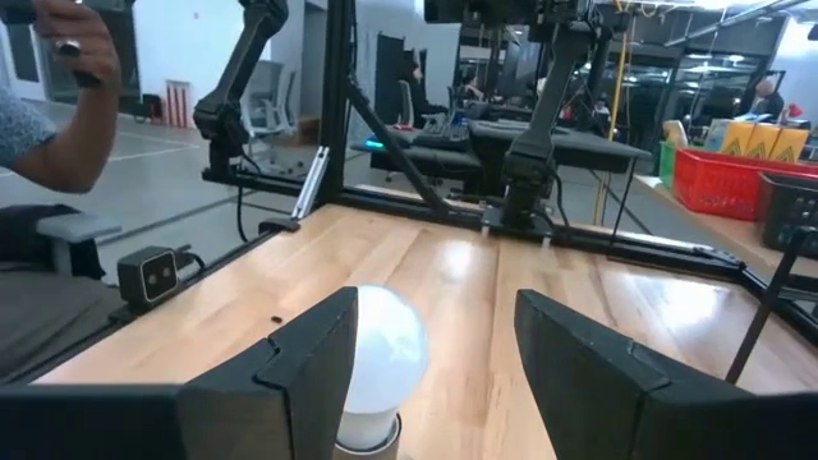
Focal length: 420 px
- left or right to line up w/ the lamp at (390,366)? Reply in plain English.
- The side of the gripper that the lamp at (390,366) is on is the left.
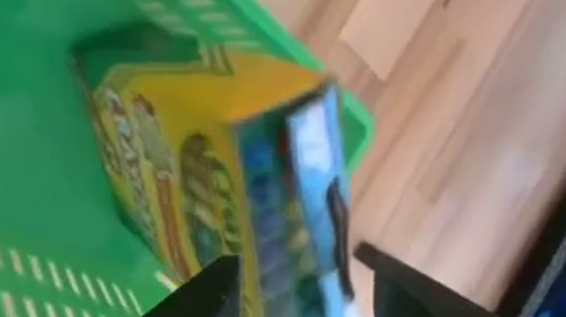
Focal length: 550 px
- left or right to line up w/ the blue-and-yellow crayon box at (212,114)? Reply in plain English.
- The side of the gripper that the blue-and-yellow crayon box at (212,114) is on is the left.
